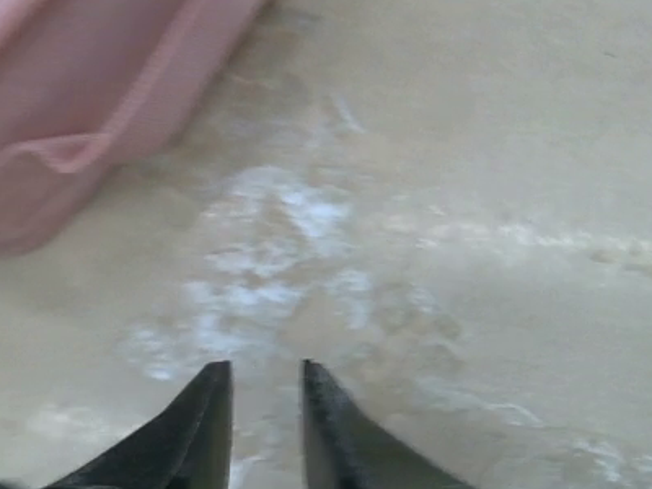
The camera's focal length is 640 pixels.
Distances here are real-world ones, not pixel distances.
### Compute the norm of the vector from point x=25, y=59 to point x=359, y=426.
about 4.6 in

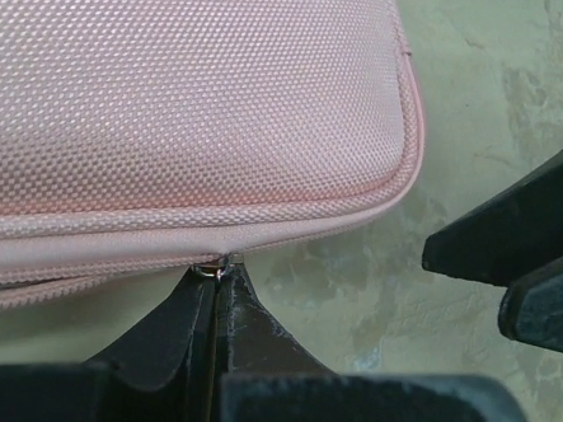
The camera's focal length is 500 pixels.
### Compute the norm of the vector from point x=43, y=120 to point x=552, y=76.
about 15.2 in

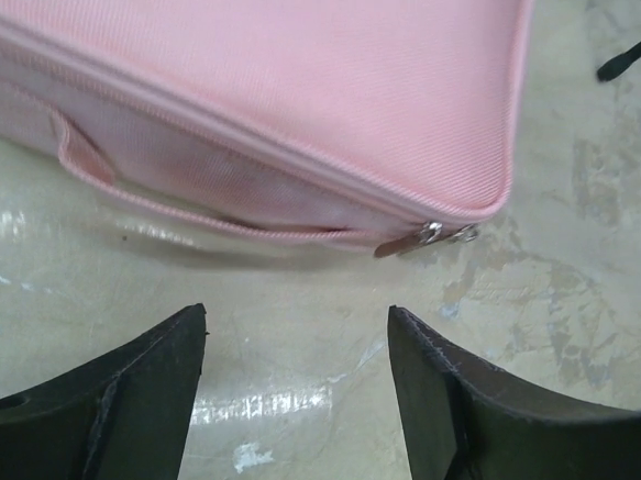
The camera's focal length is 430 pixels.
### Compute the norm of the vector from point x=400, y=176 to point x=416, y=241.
about 1.5 in

